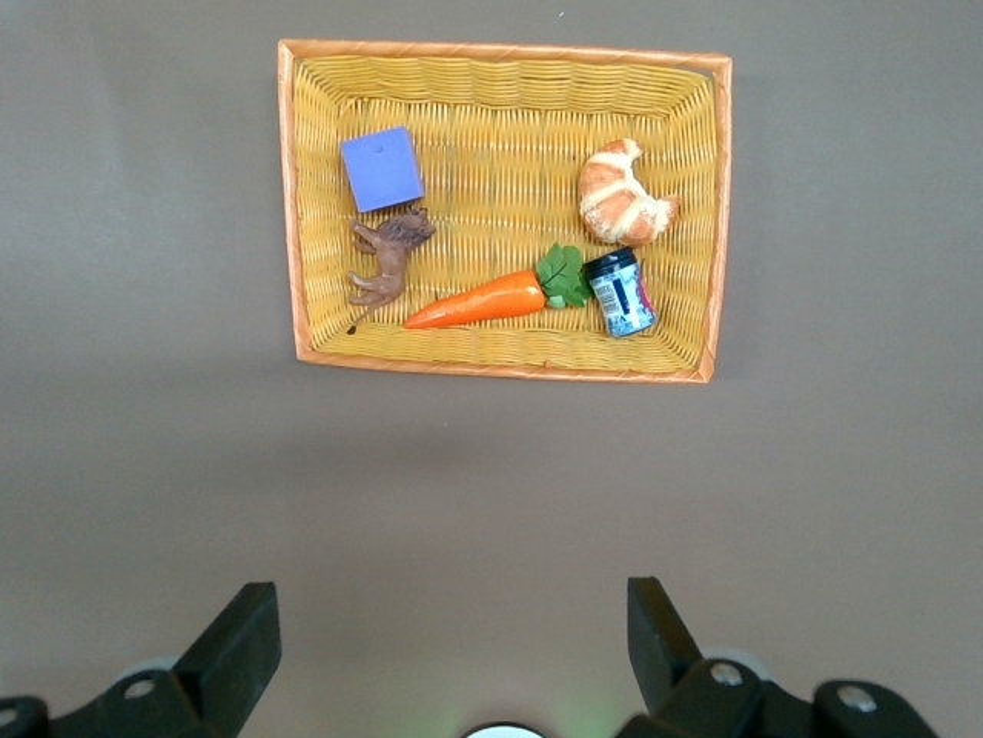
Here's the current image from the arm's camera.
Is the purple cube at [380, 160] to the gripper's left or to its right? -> left
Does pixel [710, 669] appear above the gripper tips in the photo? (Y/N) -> N.
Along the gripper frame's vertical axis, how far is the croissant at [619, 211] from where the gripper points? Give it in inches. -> 6.3 up
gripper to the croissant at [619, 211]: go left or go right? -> right
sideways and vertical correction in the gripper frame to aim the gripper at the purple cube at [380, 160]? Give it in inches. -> 3.4 to the left; 8.0 up
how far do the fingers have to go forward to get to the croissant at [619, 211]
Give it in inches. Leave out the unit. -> 15.7
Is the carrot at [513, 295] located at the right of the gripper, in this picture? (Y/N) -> Y.
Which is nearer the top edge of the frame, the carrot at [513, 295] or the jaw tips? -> The carrot at [513, 295].
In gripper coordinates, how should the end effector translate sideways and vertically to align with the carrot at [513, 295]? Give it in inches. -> 1.3 to the right; 3.3 up
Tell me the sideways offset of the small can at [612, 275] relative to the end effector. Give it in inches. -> 4.9 to the right
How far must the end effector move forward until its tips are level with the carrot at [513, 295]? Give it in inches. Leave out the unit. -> 16.5
